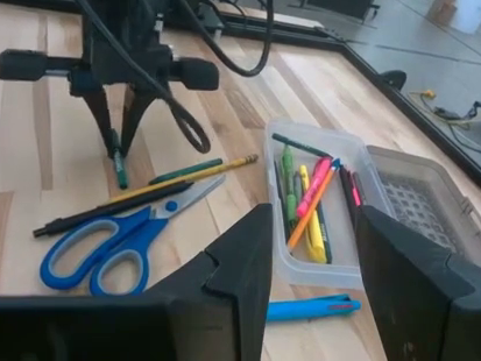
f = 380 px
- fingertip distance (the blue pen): 0.242 meters.
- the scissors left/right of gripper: Left.
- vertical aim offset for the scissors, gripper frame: Down by 0.113 meters.
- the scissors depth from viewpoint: 0.316 meters.
